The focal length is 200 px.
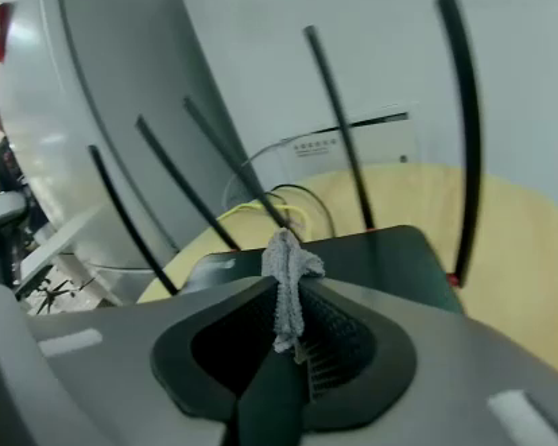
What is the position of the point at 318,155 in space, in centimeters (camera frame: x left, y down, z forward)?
(-8.7, -14.6, 42.0)

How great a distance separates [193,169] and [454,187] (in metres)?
0.554

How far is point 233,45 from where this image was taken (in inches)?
12.92

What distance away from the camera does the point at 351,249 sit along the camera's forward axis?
0.561 ft

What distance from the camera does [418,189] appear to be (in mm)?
256

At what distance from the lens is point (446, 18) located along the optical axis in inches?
1.73

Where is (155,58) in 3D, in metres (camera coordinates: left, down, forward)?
(0.326, -0.395, 0.367)

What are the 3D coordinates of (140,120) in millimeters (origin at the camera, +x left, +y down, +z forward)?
(144, -98, 170)

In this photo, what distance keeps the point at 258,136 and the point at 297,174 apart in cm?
13.5

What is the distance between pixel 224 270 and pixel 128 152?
1.012 feet

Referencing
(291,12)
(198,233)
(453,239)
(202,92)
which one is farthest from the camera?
(202,92)

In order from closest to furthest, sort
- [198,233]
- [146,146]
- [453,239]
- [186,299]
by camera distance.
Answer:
1. [186,299]
2. [453,239]
3. [146,146]
4. [198,233]

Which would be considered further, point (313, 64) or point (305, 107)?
point (305, 107)

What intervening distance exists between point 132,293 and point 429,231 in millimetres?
707

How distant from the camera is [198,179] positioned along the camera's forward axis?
1.688 ft

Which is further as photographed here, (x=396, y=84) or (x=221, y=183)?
(x=221, y=183)

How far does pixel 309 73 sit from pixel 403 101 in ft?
0.631

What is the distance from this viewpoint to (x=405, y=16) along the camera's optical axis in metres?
0.189

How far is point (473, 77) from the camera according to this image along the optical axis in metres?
0.055

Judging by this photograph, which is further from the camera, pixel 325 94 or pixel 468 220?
pixel 325 94

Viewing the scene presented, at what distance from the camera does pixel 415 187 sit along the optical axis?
0.262m

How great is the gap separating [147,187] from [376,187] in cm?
42.5

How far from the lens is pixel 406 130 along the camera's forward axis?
0.987 feet
